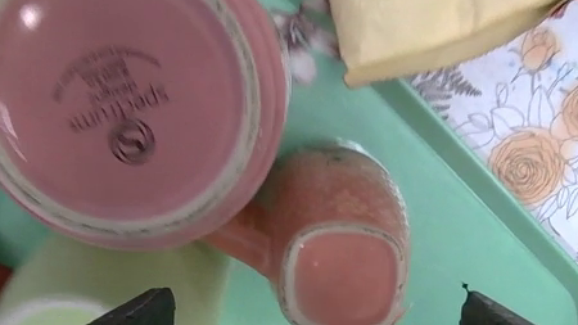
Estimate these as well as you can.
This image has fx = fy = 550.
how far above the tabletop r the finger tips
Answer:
about 0.129 m
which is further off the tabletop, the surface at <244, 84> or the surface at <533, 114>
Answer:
the surface at <244, 84>
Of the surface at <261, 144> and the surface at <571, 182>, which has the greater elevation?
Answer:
the surface at <261, 144>
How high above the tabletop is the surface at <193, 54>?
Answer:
about 0.120 m
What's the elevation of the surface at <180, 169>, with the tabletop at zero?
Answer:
about 0.120 m
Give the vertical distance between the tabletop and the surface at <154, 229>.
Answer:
about 0.121 m
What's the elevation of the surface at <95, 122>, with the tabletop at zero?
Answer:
about 0.117 m
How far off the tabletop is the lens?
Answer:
about 0.266 m
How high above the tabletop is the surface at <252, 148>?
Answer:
about 0.122 m
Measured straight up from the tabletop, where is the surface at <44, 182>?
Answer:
about 0.120 m
